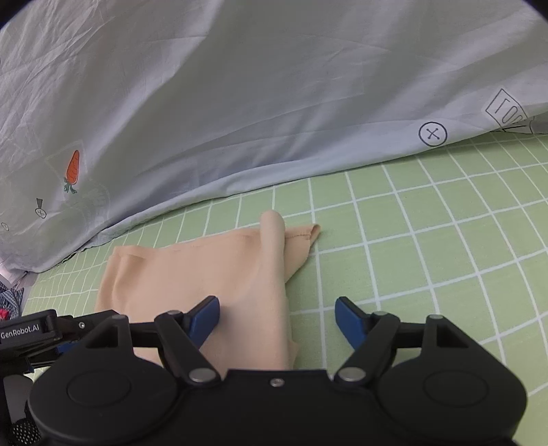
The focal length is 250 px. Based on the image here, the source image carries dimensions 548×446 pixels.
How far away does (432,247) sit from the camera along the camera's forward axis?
16.4 centimetres

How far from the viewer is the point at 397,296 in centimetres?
15.4

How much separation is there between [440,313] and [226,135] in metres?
0.26

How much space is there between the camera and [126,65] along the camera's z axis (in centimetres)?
17.9

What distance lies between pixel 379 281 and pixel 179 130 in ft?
0.81

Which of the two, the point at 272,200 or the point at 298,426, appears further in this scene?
the point at 272,200

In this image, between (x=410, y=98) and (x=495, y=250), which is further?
(x=410, y=98)

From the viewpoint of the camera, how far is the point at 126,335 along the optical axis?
7.1 cm

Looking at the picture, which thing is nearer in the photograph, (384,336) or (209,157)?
(384,336)

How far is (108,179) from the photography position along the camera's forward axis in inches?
11.09

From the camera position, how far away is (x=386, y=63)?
0.18 m

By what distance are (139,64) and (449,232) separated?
318mm

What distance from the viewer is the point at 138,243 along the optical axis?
304mm

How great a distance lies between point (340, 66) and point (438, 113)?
0.11 meters

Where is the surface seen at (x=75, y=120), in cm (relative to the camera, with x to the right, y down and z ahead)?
(-24.7, -14.2, 21.0)

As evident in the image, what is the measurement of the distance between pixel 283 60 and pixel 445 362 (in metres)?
0.25

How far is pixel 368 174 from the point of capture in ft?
0.76

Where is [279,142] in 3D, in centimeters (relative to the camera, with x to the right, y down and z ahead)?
(0.0, -10.3, 26.3)

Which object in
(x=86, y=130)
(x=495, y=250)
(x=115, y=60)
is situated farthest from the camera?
(x=86, y=130)

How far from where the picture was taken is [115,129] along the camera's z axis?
23.2 centimetres

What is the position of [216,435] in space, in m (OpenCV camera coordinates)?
(-0.012, 0.038, 0.037)

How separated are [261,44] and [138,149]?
0.18 m

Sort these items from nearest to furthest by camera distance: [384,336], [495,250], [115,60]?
[384,336]
[495,250]
[115,60]
